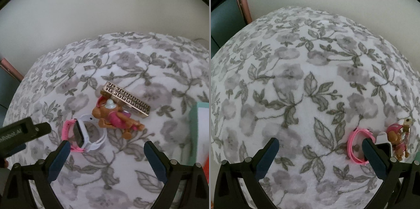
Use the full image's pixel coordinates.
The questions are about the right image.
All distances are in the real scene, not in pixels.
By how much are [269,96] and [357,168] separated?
0.688 feet

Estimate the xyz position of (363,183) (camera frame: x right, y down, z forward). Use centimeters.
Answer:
(8.9, 14.8, 12.6)

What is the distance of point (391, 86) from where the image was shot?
18.7cm

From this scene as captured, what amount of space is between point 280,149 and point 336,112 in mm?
114

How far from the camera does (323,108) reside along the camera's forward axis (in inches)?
6.65

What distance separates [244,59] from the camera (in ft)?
0.679

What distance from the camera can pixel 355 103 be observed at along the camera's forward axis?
0.566 ft

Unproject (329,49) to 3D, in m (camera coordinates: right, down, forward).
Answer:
(0.032, -0.135, 0.213)

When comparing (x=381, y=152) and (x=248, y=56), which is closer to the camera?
(x=381, y=152)

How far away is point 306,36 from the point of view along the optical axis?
9.03 inches

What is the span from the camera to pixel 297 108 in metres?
0.167

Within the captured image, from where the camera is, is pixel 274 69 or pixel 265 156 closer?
pixel 265 156

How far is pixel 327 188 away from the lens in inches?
4.95

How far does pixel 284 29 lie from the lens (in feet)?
0.812

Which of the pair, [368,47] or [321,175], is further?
[368,47]

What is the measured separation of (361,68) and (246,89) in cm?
26.1

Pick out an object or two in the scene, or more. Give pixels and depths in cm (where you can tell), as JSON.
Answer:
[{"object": "white watch", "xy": [383, 140], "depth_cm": 12.3}, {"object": "pink strap", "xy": [354, 148], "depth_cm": 14.9}, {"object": "dark cabinet", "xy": [215, 29]}]

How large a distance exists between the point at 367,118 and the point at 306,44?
0.731 feet
